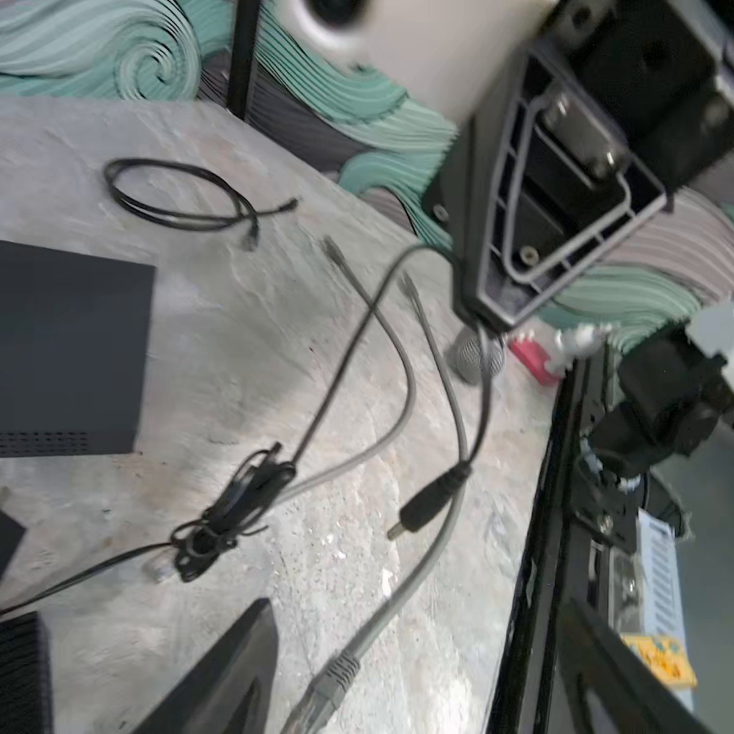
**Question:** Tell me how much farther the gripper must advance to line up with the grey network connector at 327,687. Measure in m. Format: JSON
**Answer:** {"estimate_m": 0.063}

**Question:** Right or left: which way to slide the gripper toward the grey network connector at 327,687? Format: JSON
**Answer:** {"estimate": "left"}

